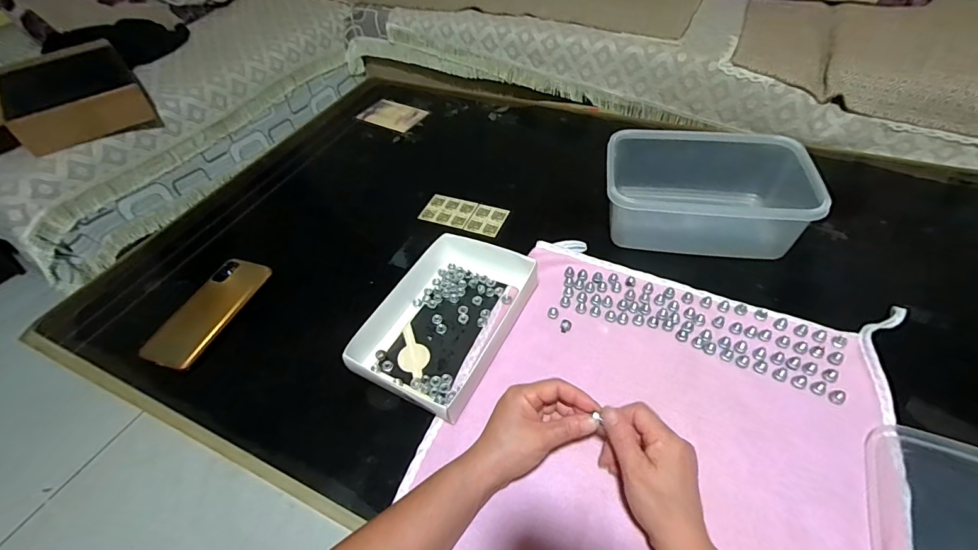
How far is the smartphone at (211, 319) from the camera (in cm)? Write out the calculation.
Edges: (254, 262), (157, 365)
Real size across the view ~ 17.4 cm
Apparent size = sqrt((254 - 157)**2 + (365 - 262)**2) = 141 px
Focal length ~ 440 px
Depth = focal length * real size / apparent size = 440 * 17.4 / 141 = 54.3 cm
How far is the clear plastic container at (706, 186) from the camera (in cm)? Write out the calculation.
Edges: (606, 188), (831, 201)
Real size across the view ~ 30.1 cm
Apparent size = sqrt((831 - 606)**2 + (201 - 188)**2) = 225 px
Depth = focal length * real size / apparent size = 440 * 30.1 / 225 = 58.9 cm
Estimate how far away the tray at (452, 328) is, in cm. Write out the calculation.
Edges: (484, 241), (394, 394)
Real size across the view ~ 20.6 cm
Apparent size = sqrt((484 - 394)**2 + (394 - 241)**2) = 178 px
Depth = focal length * real size / apparent size = 440 * 20.6 / 178 = 50.9 cm
